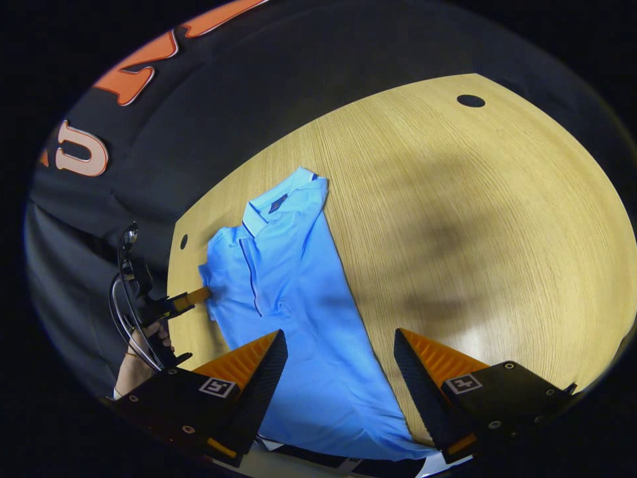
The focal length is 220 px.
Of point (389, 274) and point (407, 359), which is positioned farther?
point (389, 274)

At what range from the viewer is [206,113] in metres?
0.33

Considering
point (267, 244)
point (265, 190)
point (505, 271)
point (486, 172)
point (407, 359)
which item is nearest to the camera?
point (407, 359)

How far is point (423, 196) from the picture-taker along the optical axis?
0.748ft

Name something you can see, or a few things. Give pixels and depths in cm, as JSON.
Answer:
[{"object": "tabletop", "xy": [473, 232], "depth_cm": 18.1}]

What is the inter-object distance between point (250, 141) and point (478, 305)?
564mm

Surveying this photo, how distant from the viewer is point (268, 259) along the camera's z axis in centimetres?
32.2

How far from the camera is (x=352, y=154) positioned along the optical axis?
0.32 meters

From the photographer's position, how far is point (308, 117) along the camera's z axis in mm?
423

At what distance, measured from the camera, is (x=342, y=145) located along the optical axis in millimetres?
341

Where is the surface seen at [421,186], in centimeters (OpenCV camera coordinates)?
(12.5, -7.5, 23.4)

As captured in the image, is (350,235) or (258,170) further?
(258,170)

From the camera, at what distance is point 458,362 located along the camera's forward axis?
0.07m

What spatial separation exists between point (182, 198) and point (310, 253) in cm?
53.4

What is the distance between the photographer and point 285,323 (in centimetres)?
26.8

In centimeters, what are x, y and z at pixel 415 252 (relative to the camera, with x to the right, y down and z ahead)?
(10.4, 1.6, 21.2)

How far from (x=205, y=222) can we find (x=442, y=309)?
1.936 ft

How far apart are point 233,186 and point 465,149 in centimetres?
51.2
